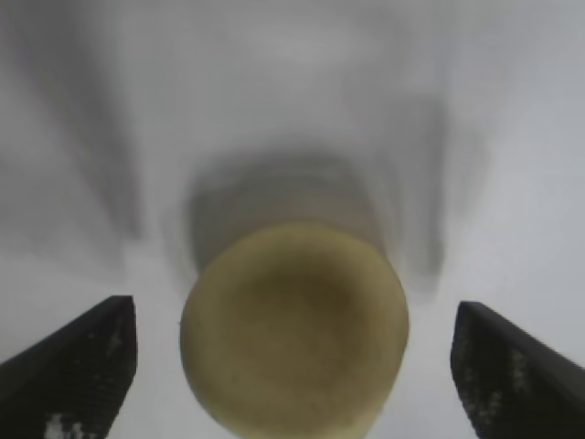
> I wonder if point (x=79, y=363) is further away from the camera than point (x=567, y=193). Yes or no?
no
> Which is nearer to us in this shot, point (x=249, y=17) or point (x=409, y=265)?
point (x=249, y=17)
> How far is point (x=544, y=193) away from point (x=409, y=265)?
4.5cm
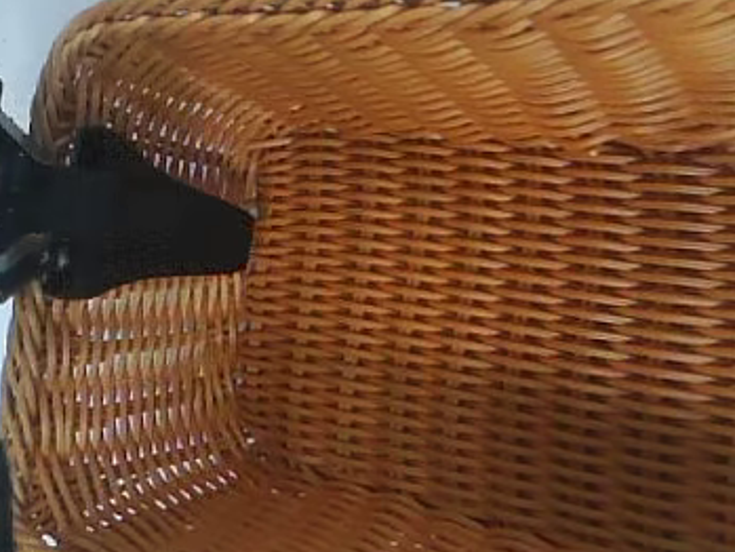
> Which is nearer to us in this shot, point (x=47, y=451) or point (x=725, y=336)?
point (x=725, y=336)
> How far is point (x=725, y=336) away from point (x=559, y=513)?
7.2cm
